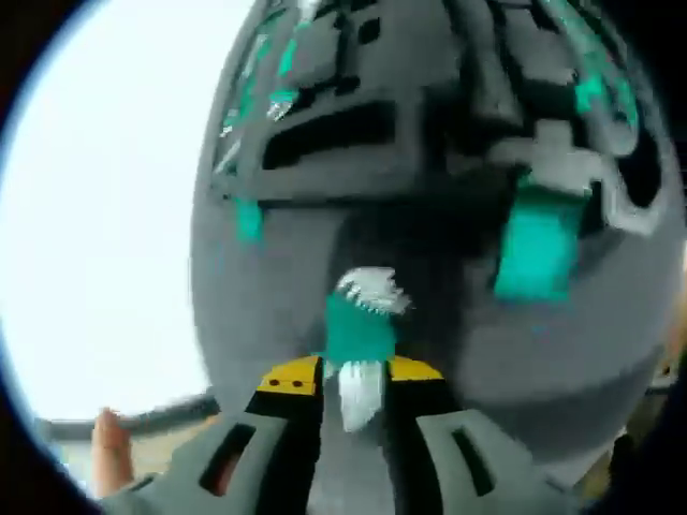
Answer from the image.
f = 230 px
(1) Say the depth of the point at (361, 306). In m, please.
Solution: 0.136
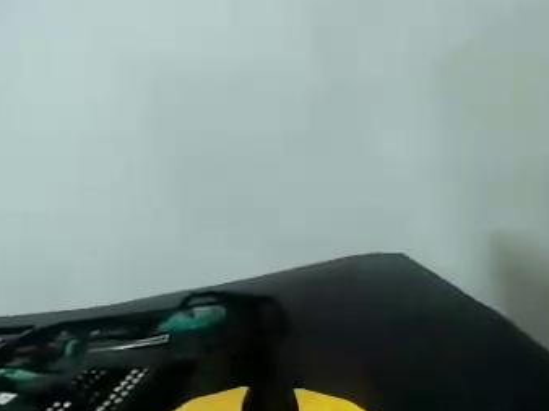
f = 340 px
(2) Say the depth of the point at (216, 119). In m, please.
Solution: 0.570
